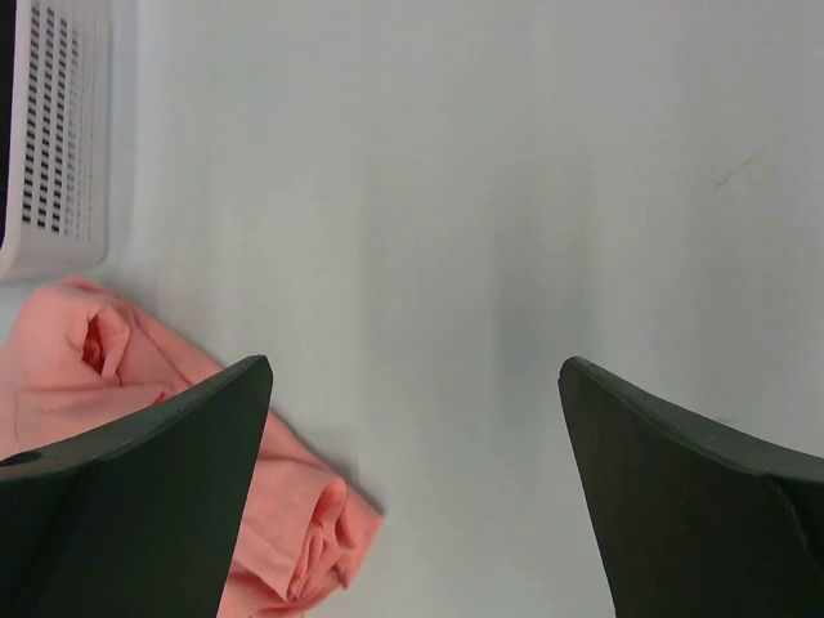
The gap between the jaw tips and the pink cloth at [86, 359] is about 382 millimeters.
